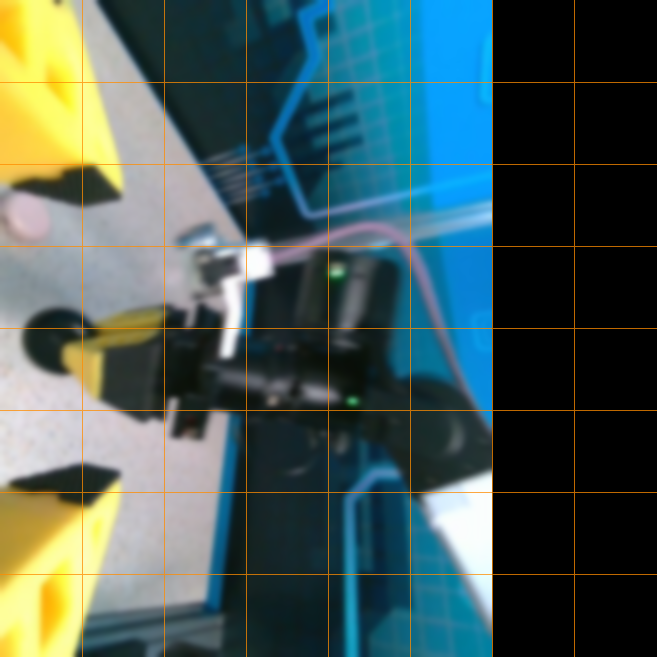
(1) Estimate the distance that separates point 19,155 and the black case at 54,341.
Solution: Looks like 21.7 cm.
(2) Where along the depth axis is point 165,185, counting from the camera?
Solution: About 64.3 cm from the camera.
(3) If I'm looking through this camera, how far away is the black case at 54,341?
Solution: The black case at 54,341 sits about 26.4 cm away.
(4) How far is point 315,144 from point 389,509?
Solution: 63.4 cm or so.
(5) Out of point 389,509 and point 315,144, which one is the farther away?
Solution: Point 315,144 lies farther out.
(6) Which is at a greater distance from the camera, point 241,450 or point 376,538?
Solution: Point 241,450.
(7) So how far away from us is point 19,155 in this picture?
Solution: About 6.8 cm.
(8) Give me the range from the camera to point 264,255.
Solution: It's about 22.7 cm away.
